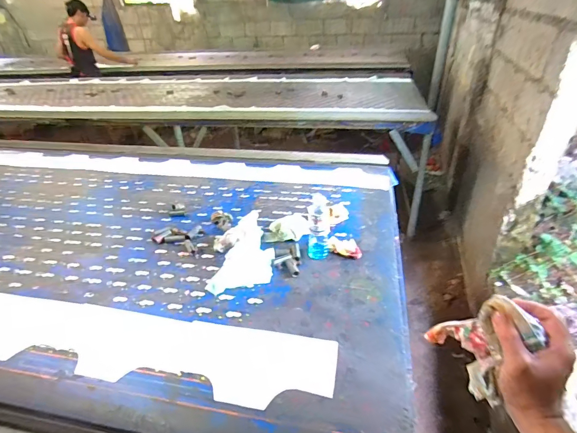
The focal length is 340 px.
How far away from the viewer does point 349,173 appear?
1520 millimetres

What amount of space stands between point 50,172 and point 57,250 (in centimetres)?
80.4

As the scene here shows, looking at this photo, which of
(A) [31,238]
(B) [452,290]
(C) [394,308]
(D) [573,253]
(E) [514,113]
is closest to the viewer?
(C) [394,308]

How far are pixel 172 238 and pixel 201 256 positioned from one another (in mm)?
133

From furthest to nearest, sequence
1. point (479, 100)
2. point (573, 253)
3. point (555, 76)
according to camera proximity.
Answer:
point (479, 100)
point (573, 253)
point (555, 76)

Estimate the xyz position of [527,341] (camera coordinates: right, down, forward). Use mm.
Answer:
(288, 151, 411)

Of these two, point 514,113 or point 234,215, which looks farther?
point 514,113

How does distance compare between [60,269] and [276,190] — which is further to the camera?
[276,190]

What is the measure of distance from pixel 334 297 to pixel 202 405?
15.02 inches

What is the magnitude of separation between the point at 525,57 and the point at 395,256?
4.688ft

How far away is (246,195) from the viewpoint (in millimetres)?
1357

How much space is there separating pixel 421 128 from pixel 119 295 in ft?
6.56

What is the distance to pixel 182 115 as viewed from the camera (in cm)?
260.2

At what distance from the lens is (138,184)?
1501 millimetres

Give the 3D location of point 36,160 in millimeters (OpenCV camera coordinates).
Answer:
(-1352, -299, 1833)

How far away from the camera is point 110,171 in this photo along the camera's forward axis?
5.477 feet

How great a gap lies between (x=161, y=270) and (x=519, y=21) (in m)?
2.24

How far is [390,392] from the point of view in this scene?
0.64 m

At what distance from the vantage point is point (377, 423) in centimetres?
59.9

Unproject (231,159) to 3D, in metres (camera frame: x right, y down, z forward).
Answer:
(-0.282, -0.282, 1.683)

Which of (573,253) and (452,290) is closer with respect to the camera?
(573,253)

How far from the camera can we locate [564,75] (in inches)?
50.83

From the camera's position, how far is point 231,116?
93.86 inches
